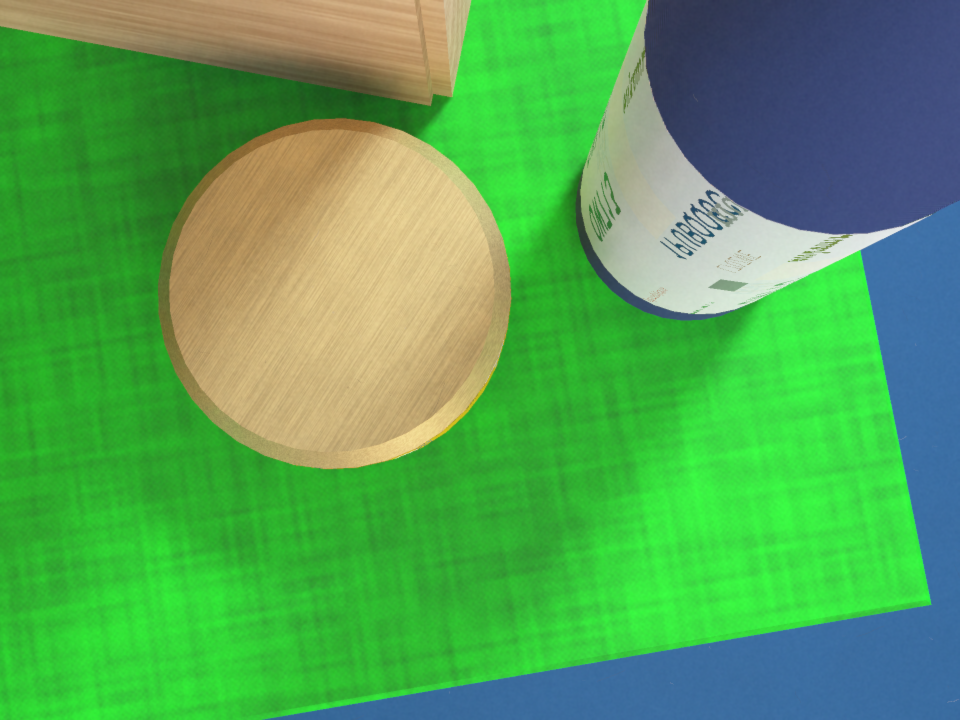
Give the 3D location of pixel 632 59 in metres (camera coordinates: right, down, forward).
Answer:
(0.026, -0.051, 0.165)

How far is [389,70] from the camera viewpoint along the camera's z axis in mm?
248

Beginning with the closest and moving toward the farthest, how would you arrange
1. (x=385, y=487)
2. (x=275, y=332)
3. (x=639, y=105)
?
(x=639, y=105) → (x=275, y=332) → (x=385, y=487)

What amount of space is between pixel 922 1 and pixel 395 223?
0.471 ft

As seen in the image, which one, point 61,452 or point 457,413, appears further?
point 61,452

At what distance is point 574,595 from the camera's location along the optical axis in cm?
25.9

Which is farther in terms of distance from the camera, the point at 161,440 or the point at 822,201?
the point at 161,440

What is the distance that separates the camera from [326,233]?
0.23 m

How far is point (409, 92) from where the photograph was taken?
26.1 cm

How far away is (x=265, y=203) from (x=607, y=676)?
838 mm

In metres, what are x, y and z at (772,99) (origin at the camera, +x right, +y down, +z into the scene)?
(0.037, -0.033, 0.124)

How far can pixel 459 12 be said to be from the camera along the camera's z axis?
0.808 ft

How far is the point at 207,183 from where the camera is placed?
0.765 feet

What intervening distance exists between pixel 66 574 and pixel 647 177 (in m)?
0.19

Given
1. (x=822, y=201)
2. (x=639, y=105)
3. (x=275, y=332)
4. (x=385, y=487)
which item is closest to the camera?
(x=822, y=201)

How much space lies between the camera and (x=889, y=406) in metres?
0.26

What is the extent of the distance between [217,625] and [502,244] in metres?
0.13

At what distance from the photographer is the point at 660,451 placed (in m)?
0.26

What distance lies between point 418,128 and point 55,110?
0.330 feet

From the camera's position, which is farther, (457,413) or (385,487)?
(385,487)

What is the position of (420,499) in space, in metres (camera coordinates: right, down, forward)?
(-0.016, 0.037, 0.261)

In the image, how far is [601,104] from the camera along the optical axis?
0.27m

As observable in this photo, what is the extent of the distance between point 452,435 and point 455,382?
0.04 meters
